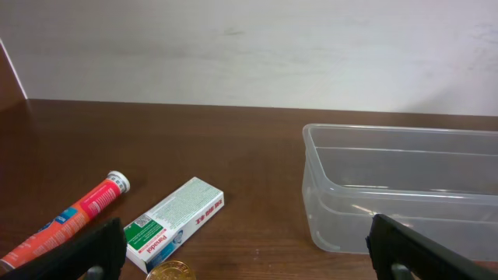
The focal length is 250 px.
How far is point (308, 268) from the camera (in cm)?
26.5
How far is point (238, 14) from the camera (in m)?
0.54
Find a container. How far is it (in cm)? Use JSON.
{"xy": [414, 174], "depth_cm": 36.5}
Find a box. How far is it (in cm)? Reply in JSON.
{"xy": [161, 229], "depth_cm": 26.8}
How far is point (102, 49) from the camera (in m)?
0.57
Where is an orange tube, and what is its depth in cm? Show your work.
Pixel: (68, 222)
Endpoints: (59, 215), (73, 234)
Apparent size = √((73 − 59)² + (234 − 215)²) = 24 px
Actual size ≈ 2.6 cm
Depth = focal length × actual size / apparent size = 250 × 2.6 / 24 = 27.1 cm
